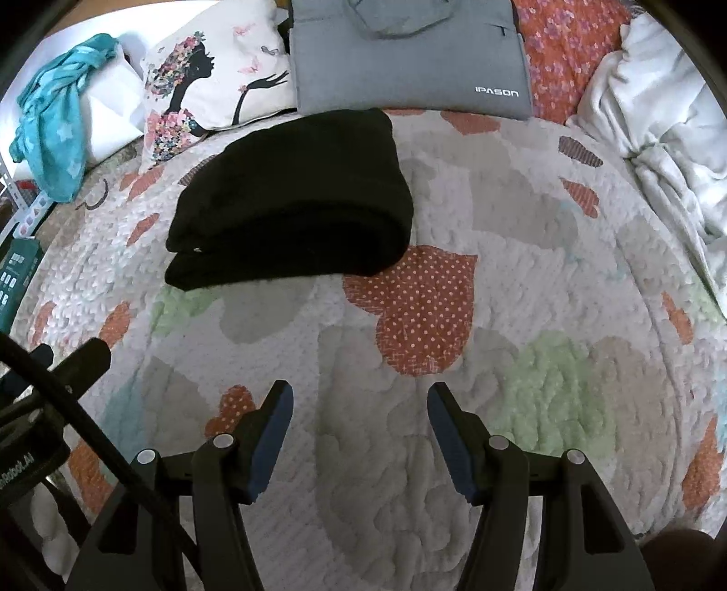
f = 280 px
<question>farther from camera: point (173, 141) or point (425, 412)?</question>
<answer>point (173, 141)</answer>
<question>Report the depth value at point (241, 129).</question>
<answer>0.379 m</answer>
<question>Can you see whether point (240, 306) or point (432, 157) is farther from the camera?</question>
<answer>point (432, 157)</answer>
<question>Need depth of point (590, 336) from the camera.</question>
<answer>0.133 m</answer>
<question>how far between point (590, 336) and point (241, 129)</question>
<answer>0.543 m</answer>
